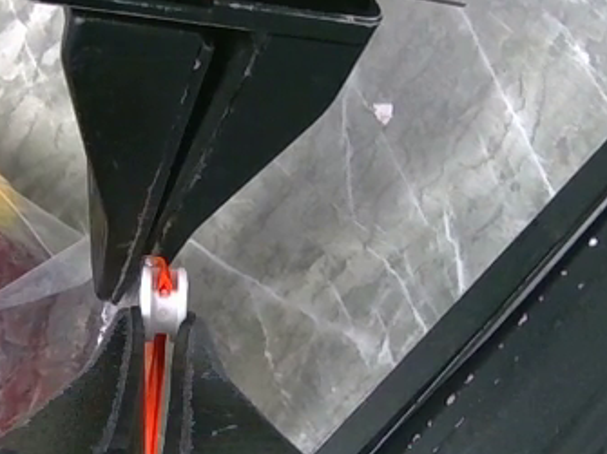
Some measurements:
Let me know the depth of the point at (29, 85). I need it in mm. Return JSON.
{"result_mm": 284}

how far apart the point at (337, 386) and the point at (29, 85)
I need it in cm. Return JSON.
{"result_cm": 17.6}

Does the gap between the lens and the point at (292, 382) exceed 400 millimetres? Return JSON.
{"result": false}

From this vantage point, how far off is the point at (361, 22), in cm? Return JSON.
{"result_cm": 11.8}

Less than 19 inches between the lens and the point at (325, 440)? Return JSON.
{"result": true}

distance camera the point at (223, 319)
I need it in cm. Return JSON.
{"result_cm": 28.2}

